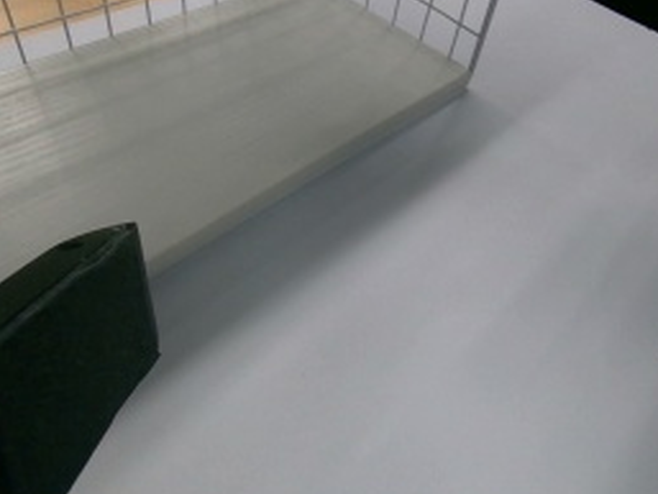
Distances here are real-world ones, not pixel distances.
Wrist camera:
Q: Report the point-to-point distance between pixel x=416, y=14 and pixel x=24, y=198. Roughly is fine.
A: The real-world distance between pixel x=416, y=14 and pixel x=24, y=198 is approximately 0.31 metres.
Q: Estimate how far from the lens pixel x=416, y=14 is. Roughly is fine.
A: Measured from the camera, pixel x=416, y=14 is 0.43 metres away.
Q: is pixel x=500, y=444 nearer to camera compared to pixel x=561, y=116
A: Yes.
Q: Can you measure pixel x=308, y=185 to pixel x=561, y=116? Roughly is fine.
A: Pixel x=561, y=116 lies at a distance from pixel x=308, y=185 of about 0.19 metres.
Q: How far apart, point to point, are pixel x=500, y=444 and pixel x=193, y=147? Roughly is fine.
A: The Euclidean distance from pixel x=500, y=444 to pixel x=193, y=147 measures 0.20 metres.
Q: How far away does pixel x=308, y=185 sit from the point where this was shot? Roughly is fine.
A: In camera coordinates, pixel x=308, y=185 has a depth of 0.30 metres.
Q: depth of pixel x=193, y=147
Roughly is fine.
A: The range from the camera to pixel x=193, y=147 is 0.28 metres.
